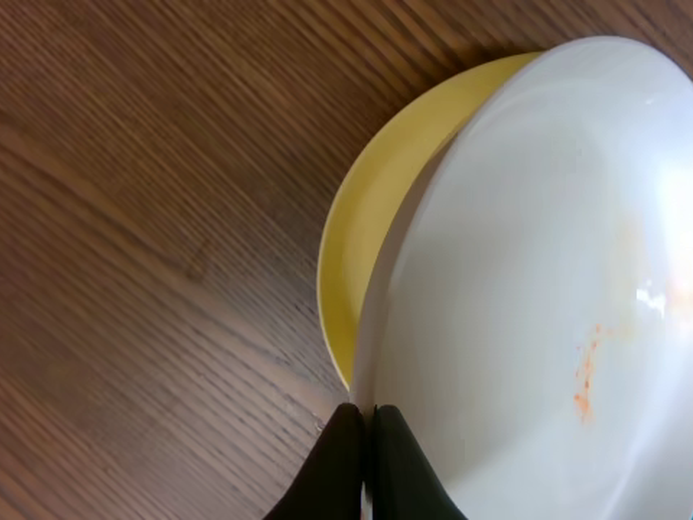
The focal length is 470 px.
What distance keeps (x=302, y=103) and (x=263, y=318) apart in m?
0.103

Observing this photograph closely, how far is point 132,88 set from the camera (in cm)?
21.8

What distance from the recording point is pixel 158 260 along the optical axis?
23.4 centimetres

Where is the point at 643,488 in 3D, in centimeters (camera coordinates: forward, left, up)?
(16.8, -11.1, -8.6)

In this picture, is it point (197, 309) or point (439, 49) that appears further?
point (197, 309)

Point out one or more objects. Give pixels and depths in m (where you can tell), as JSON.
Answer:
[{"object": "yellow-green plate", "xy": [340, 275], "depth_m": 0.196}, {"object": "white plate", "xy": [553, 275]}]

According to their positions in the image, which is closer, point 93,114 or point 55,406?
point 93,114

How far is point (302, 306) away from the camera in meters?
0.228

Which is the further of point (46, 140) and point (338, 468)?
point (46, 140)

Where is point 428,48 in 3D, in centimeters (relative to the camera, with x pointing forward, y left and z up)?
(19.4, -3.4, 8.8)

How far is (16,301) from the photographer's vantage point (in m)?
0.253

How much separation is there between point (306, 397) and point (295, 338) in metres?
0.032

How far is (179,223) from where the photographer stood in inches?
8.99

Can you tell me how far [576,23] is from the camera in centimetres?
18.3

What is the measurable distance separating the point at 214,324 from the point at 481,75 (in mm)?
167

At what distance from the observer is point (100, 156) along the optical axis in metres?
0.227

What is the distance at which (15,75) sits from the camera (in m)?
0.225

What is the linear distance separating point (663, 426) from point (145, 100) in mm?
257
